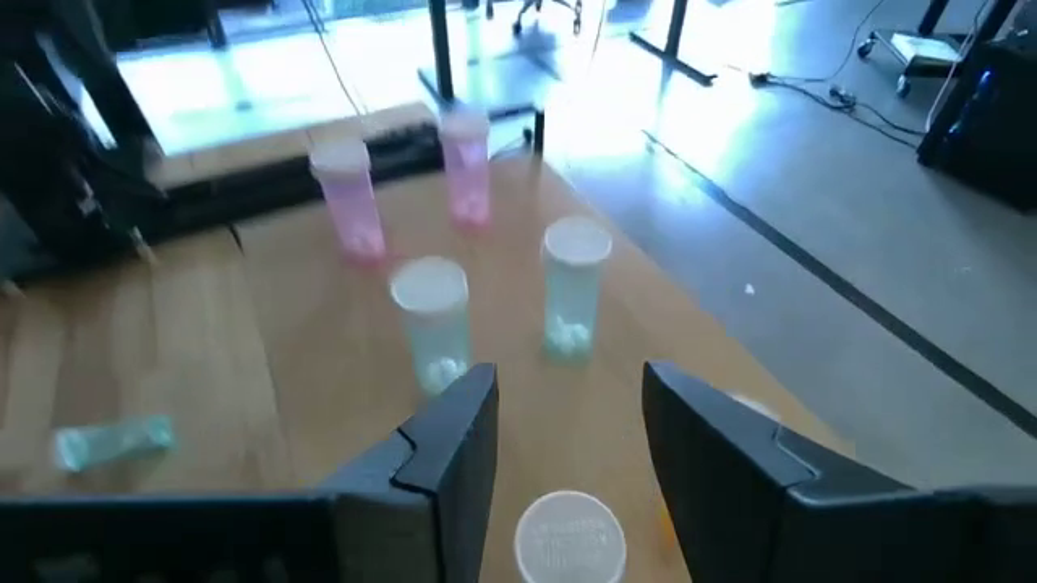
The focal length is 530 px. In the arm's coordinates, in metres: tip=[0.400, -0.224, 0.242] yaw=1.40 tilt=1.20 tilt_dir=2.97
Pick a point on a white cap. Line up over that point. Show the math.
White cap: pixel (571, 535)
Spot straight below the gripper: (558, 564)
Gap right in the picture ≈ 0.000 m
Gap up in the picture ≈ -0.015 m (measured in the arm's xy plane; from this camera angle, the point appears above the landing spot)
Picture right, in the arm's axes = (cos(yaw), sin(yaw)) = (cos(1.40), sin(1.40)) = (0.170, 0.985)
Picture up, in the arm's axes = (-sin(yaw), cos(yaw)) = (-0.985, 0.170)
Move = gap right × picture right + gap up × picture up = 0.000 × (0.170, 0.985) + (-0.015) × (-0.985, 0.170) = (0.015, -0.003) m
Target = tip + move = (0.400, -0.224) + (0.015, -0.003) = (0.415, -0.227) m
Distance to move = √(0.015² + (-0.003)²) = 0.015 m
Lined up before moving (within 0.02 m)? 0.015 < 0.02, so yes
